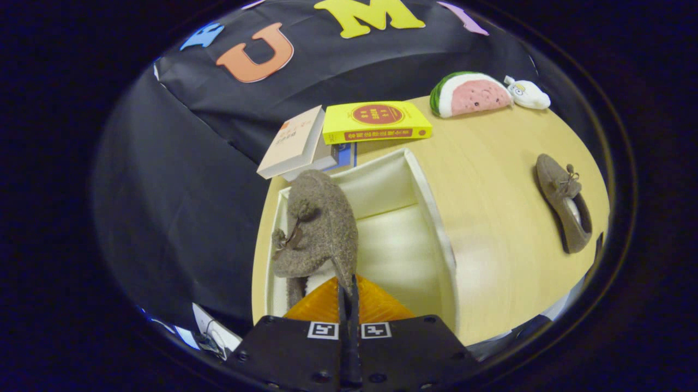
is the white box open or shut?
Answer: open
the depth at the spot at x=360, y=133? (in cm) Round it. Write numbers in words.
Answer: Thirty-nine centimetres.
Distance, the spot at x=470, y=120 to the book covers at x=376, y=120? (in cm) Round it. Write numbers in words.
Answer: Twenty-nine centimetres.
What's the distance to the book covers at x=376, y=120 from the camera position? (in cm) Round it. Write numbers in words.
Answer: Forty centimetres.
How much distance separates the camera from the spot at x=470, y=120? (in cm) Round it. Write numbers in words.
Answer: Thirty-eight centimetres.
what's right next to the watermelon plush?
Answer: a small white plush toy
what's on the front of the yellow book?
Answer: a red oval emblem
